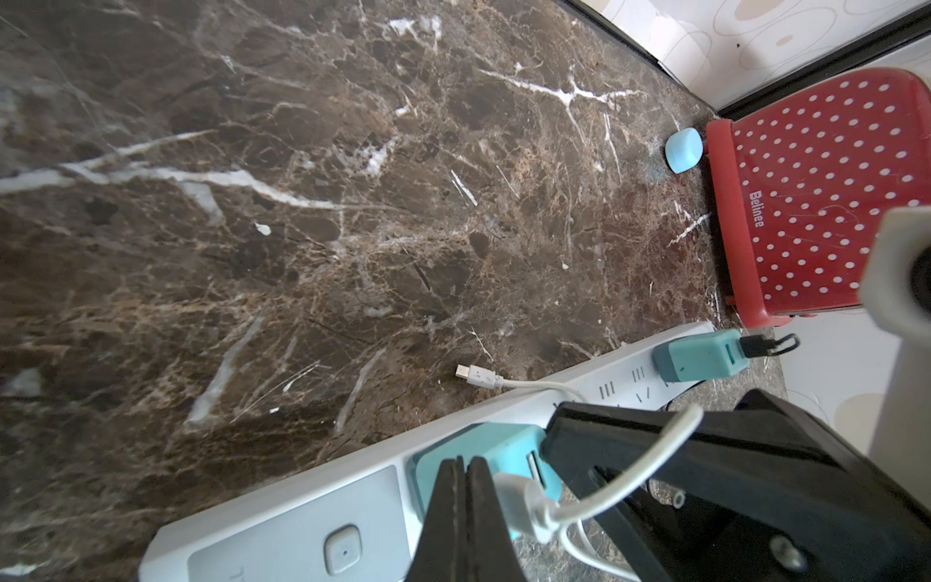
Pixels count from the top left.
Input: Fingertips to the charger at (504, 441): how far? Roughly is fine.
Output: 26 mm.
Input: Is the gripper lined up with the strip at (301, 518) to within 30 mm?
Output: Nope.
